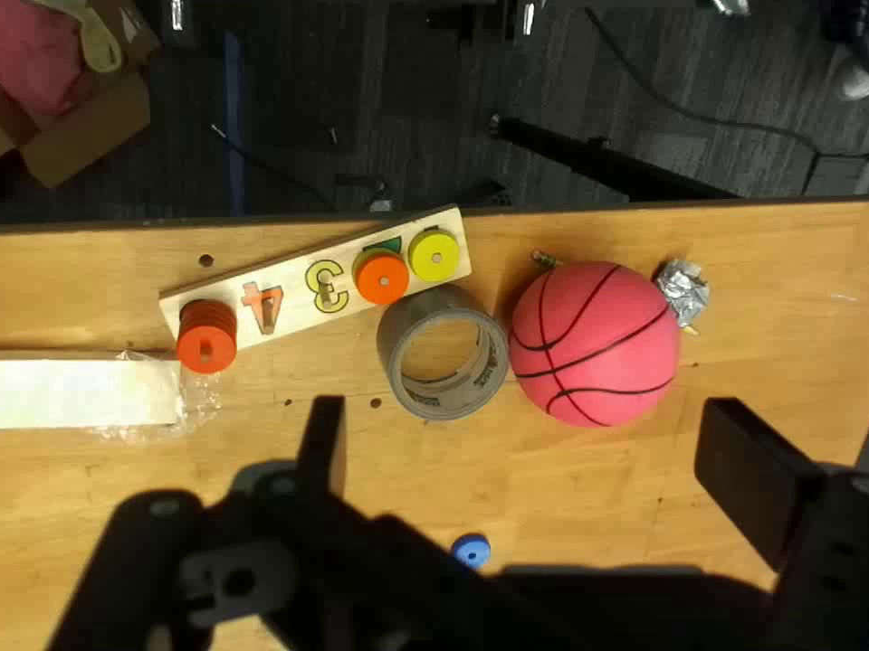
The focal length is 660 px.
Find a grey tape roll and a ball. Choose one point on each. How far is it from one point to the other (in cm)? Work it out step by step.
Grey tape roll: at (446, 399), depth ≈ 52.3 cm
Ball: at (596, 324), depth ≈ 43.7 cm
Gap across the image ≈ 10.9 cm
Depth gap = 52.3 - 43.7 = 8.6 cm
Total distance = sqrt(gap across the image^2 + depth gap^2) = sqrt(10.9^2 + 8.6^2) = 13.9 cm
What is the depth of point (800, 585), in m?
0.09
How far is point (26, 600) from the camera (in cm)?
53.7
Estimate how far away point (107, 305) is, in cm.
44.8
